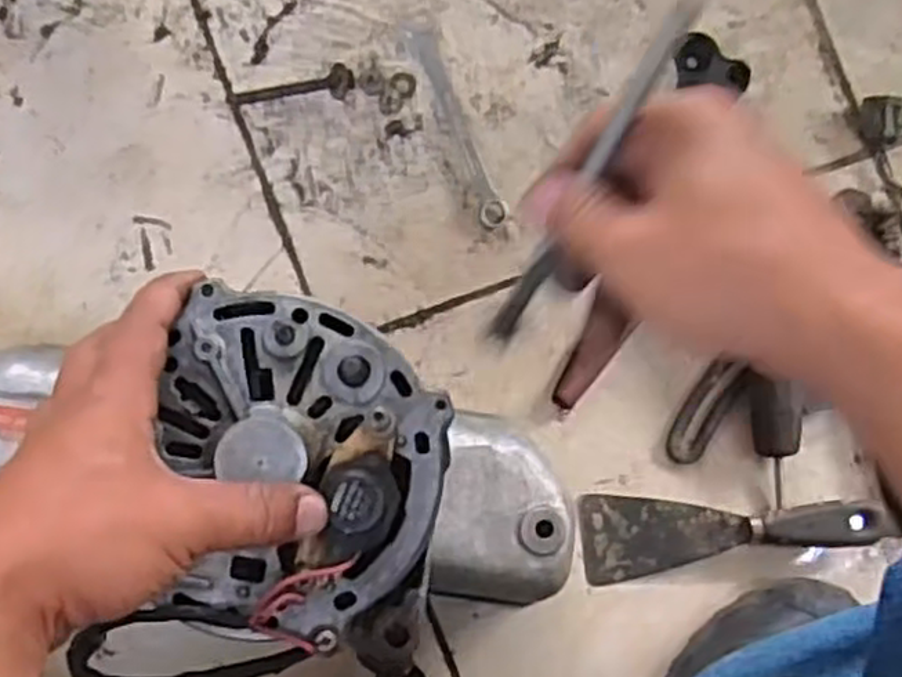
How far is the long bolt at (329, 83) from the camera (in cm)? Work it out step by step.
Opposite edges: (238, 105), (352, 71)
Real span across the view: about 7.7 cm
Apparent span = sqrt((352 - 238)^2 + (105 - 71)^2) = 119 px
Focal length: about 960 px
Distance from the camera = focal length * real span / apparent span = 960 * 7.7 / 119 = 62.1 cm
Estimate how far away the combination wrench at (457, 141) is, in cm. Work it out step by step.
Opposite edges: (415, 27), (497, 229)
Real span across the view: about 14.4 cm
Apparent span = sqrt((497 - 415)^2 + (229 - 27)^2) = 218 px
Distance from the camera = focal length * real span / apparent span = 960 * 14.4 / 218 = 63.4 cm
